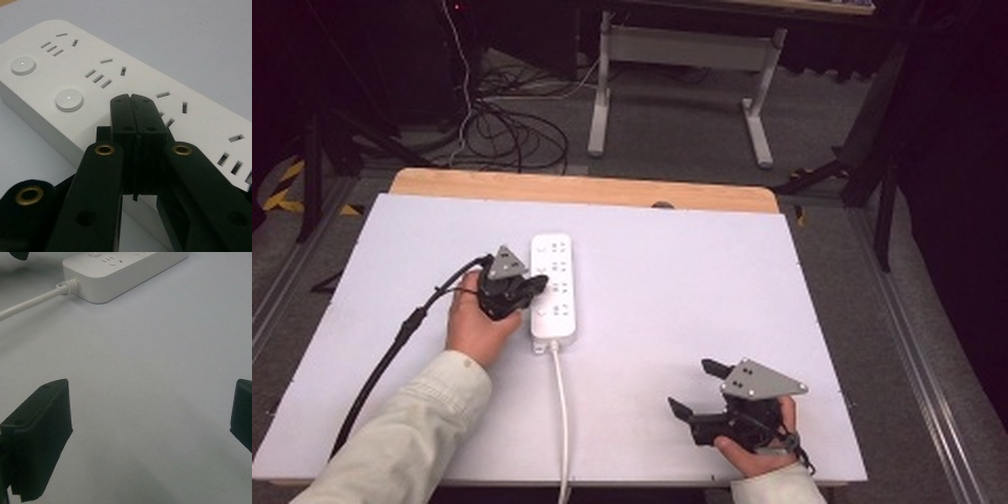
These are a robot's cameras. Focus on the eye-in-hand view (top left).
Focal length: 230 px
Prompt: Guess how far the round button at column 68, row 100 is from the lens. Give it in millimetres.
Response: 123 millimetres

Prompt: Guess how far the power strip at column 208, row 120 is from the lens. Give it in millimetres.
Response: 117 millimetres

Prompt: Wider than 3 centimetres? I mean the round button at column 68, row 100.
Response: No

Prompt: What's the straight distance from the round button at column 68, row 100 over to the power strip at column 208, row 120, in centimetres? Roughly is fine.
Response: 7 centimetres

